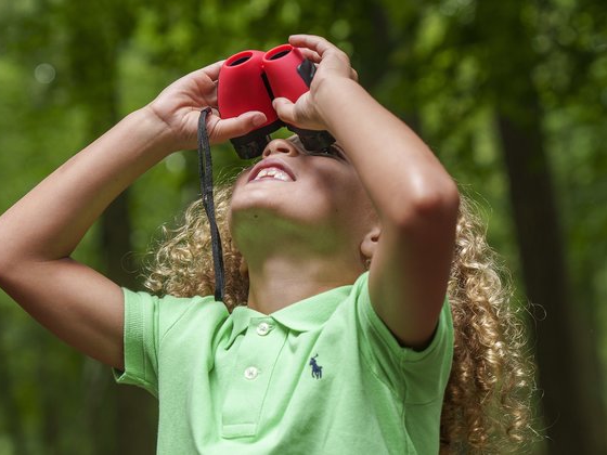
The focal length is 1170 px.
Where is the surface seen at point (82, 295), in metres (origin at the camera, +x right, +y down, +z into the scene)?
(-0.45, 0.14, 2.38)

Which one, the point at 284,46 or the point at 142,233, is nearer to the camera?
the point at 284,46

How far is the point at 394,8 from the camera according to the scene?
5977 millimetres

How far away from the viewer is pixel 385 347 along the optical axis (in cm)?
211

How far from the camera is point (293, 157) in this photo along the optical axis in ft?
7.74

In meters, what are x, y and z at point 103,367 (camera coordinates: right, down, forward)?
(-1.78, 1.25, 10.39)

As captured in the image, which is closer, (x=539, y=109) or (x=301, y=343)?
(x=301, y=343)

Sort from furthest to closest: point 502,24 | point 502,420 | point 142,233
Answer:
point 142,233 > point 502,24 > point 502,420

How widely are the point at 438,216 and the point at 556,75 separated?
5730mm

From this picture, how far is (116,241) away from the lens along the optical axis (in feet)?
27.3

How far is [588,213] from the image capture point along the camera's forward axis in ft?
38.2

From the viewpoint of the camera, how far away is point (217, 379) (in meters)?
2.25

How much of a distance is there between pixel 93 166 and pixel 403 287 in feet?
2.50

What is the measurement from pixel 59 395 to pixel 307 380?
54.4 feet

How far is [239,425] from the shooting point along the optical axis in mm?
2109

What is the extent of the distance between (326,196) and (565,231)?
7.52 metres

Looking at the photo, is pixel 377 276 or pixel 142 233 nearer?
pixel 377 276

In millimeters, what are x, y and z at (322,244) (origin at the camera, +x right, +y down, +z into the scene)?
(37, 33, 2306)

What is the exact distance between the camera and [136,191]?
1150cm

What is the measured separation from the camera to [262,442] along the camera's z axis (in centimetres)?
206

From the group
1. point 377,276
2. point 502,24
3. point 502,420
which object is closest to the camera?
point 377,276

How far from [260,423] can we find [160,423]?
265 mm

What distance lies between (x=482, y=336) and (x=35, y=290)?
3.07 feet
